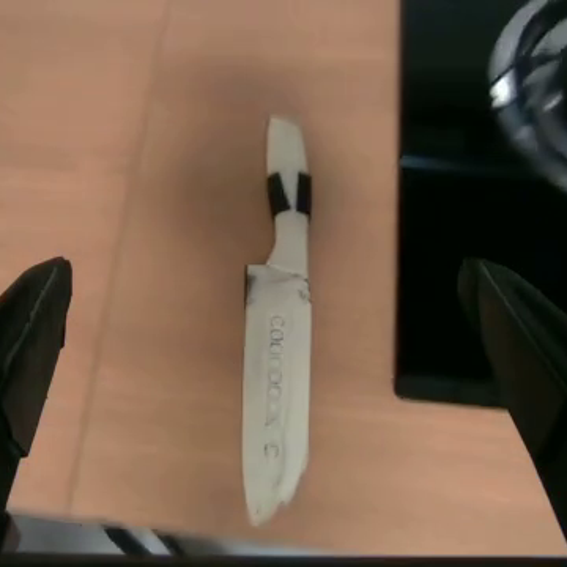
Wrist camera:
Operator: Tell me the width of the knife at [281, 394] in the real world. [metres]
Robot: 0.044 metres
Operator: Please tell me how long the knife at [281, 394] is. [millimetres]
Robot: 279 millimetres
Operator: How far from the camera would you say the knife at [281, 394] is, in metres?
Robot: 0.326 metres
